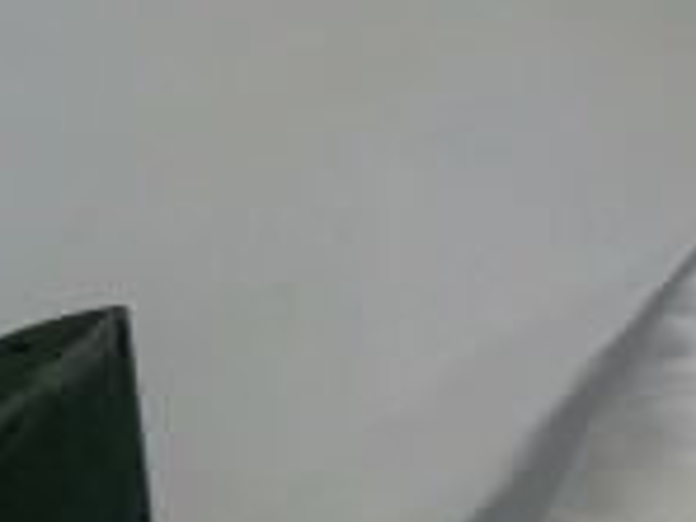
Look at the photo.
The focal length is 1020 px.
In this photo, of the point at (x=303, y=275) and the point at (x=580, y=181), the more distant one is the point at (x=580, y=181).
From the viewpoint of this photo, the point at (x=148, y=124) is 22cm away.
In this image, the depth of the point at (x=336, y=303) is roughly 20cm.
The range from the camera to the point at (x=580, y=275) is 23cm.
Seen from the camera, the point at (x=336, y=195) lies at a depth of 22cm.
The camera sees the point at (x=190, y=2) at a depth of 25cm.
